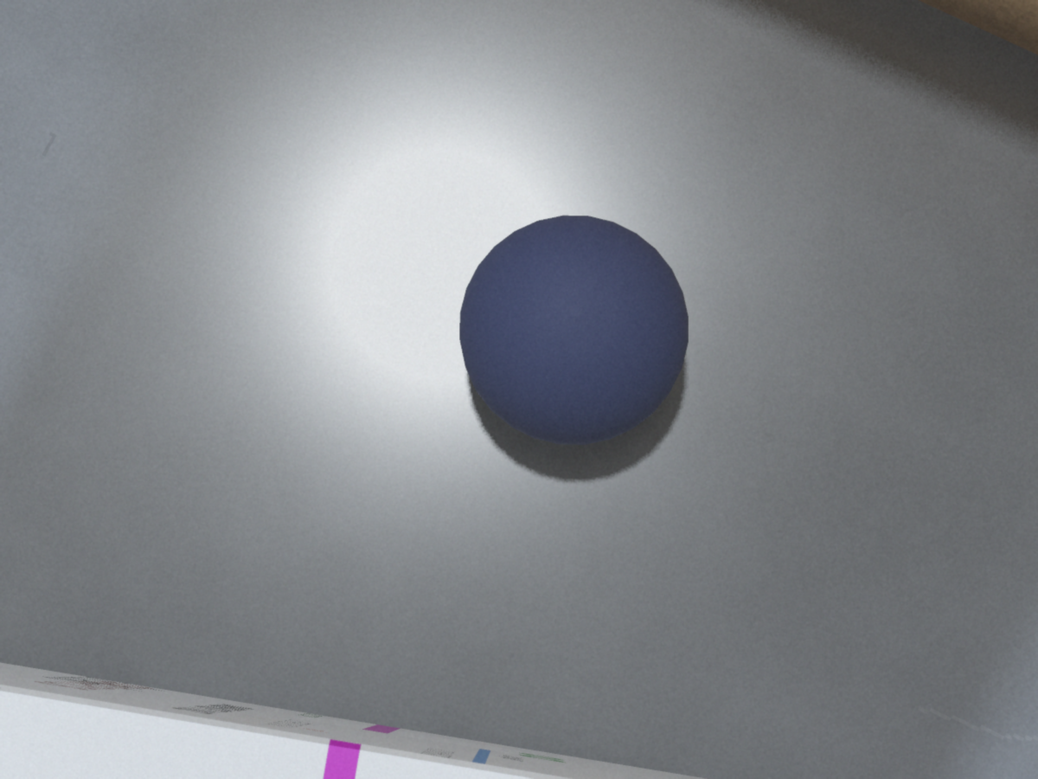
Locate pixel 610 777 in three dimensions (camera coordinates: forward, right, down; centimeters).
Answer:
(31.0, 1.3, 5.6)

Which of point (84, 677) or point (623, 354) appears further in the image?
point (84, 677)

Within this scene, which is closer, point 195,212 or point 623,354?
point 623,354

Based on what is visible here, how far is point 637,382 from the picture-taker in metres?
0.36

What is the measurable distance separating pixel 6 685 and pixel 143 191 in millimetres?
132

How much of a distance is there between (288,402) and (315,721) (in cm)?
6.9

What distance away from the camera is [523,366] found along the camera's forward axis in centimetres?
35.3

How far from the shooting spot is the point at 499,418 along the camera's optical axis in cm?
38.8

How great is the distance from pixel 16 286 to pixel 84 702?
127 millimetres

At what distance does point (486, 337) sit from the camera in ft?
1.17

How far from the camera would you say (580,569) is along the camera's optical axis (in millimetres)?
384

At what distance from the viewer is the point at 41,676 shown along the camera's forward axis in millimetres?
345

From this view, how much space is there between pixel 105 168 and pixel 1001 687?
0.19 m

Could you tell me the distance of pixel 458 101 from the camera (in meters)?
0.40

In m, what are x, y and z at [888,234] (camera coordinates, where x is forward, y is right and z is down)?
(0.393, 0.068, -0.028)

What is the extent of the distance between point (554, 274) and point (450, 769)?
9.9 centimetres

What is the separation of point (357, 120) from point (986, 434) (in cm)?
12.9

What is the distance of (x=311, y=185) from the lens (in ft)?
1.29

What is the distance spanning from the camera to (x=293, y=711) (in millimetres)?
379

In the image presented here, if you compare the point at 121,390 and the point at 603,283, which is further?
the point at 121,390

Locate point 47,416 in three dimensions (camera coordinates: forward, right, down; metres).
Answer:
(0.388, -0.086, 0.005)
